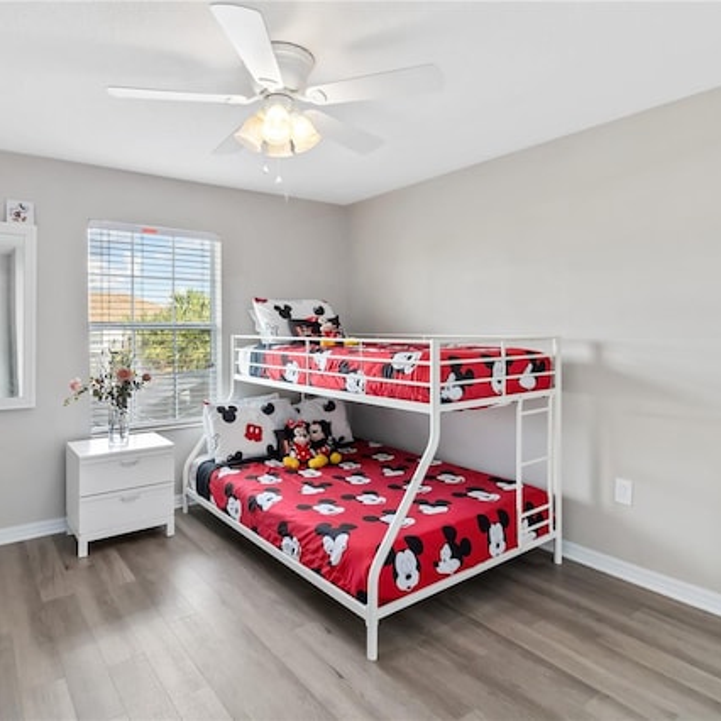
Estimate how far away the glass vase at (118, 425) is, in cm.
327.9
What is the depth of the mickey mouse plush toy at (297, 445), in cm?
350.4
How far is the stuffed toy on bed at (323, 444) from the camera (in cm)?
365.7
